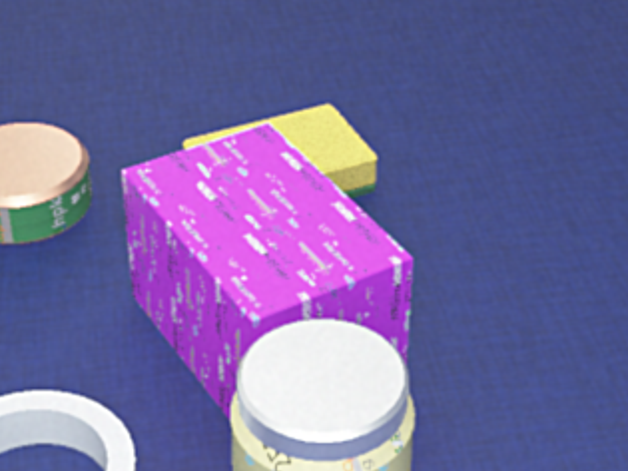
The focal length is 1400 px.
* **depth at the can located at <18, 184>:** 32.2 inches.
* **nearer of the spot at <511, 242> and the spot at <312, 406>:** The spot at <312, 406>.
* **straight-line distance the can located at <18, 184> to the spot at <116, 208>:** 2.6 inches.
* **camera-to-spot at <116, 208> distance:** 33.8 inches.
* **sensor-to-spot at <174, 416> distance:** 28.3 inches.
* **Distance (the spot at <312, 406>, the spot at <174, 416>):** 8.4 inches.
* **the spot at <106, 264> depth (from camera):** 32.1 inches.
